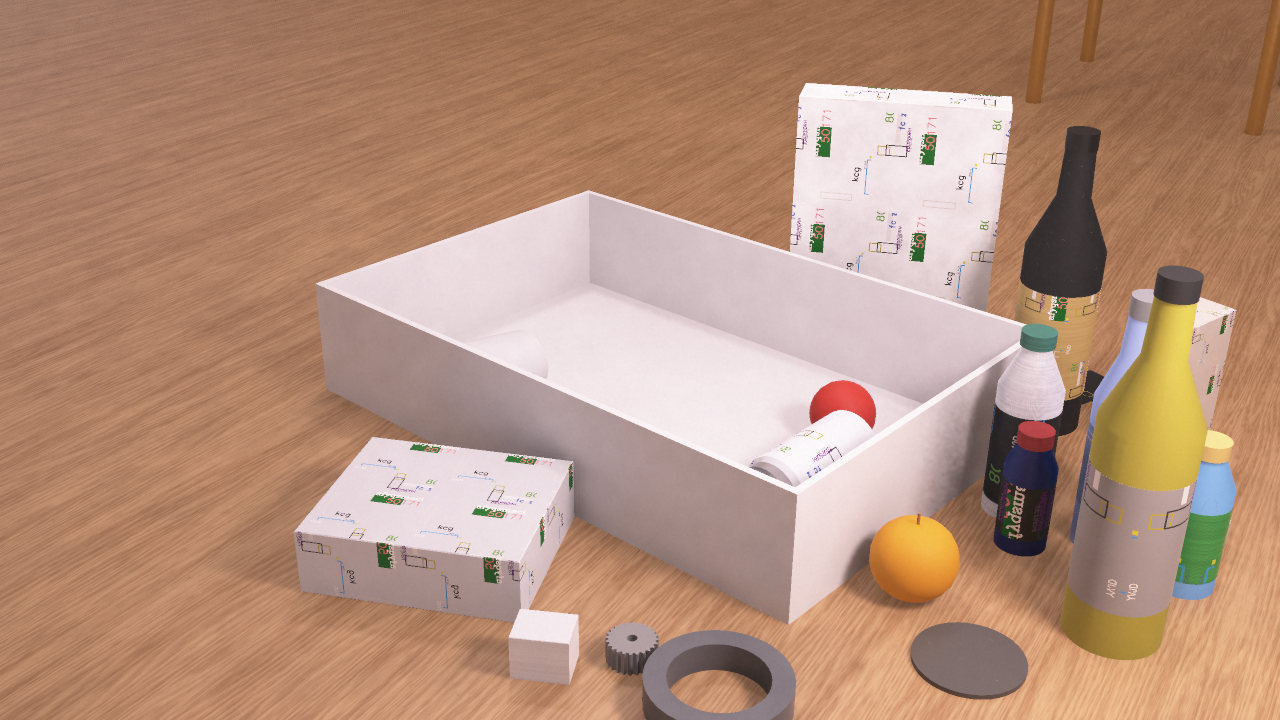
How far is the coaster seen at (x=969, y=660) from the box seen at (x=902, y=185) in centimeters? Use a full sentence.
Answer: The segment joining the coaster seen at (x=969, y=660) and the box seen at (x=902, y=185) has a length of 57 centimeters.
How far is pixel (x=10, y=565) from pixel (x=395, y=653) in centimeters? Use a full sentence.
Answer: The segment joining pixel (x=10, y=565) and pixel (x=395, y=653) has a length of 36 centimeters.
How far is pixel (x=842, y=398) from pixel (x=193, y=148) in centimeters? Use a full sentence.
Answer: The segment joining pixel (x=842, y=398) and pixel (x=193, y=148) has a length of 134 centimeters.
How far is pixel (x=1092, y=290) from pixel (x=552, y=275) in centimeters? Use a full sentence.
Answer: The segment joining pixel (x=1092, y=290) and pixel (x=552, y=275) has a length of 64 centimeters.
What depth would a depth sensor at the camera report for the coaster seen at (x=969, y=660) in centimeters? Use a full sentence.
Answer: The range from the camera to the coaster seen at (x=969, y=660) is 101 centimeters.
What's the distance to the box seen at (x=902, y=185) from the camera position in centimeters? Use a full sentence.
Answer: The distance between the lens and the box seen at (x=902, y=185) is 140 centimeters.
What depth does the camera see pixel (x=848, y=74) at in centimeters? Tell me briefly.
Answer: The camera is separated from pixel (x=848, y=74) by 265 centimeters.
